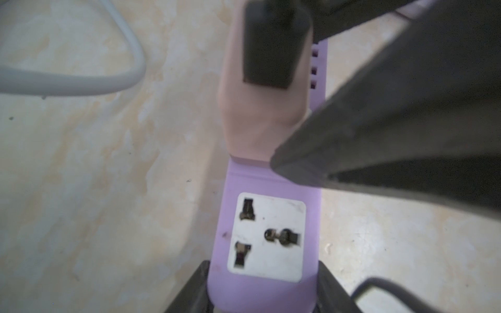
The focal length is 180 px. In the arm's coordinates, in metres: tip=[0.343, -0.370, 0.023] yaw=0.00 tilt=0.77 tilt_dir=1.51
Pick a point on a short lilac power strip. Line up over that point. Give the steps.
Short lilac power strip: pixel (240, 294)
Where the gripper would land: (253, 259)
Gap right in the image ≈ -0.006 m
Gap up in the image ≈ -0.006 m
Image right, in the arm's axes = (cos(yaw), sin(yaw)) = (cos(0.00), sin(0.00)) = (1.000, 0.000)
Image up, in the arm's axes = (-sin(yaw), cos(yaw)) = (0.000, 1.000)
Move = gap right × image right + gap up × image up = -0.006 × (1.000, 0.000) + (-0.006) × (0.000, 1.000) = (-0.006, -0.006) m
Goal = tip + move = (0.343, -0.370) + (-0.006, -0.006) = (0.337, -0.376) m
Distance to move = √((-0.006)² + (-0.006)²) = 0.008 m
Lined up before the move (within 0.02 m)? 0.008 < 0.02, so yes
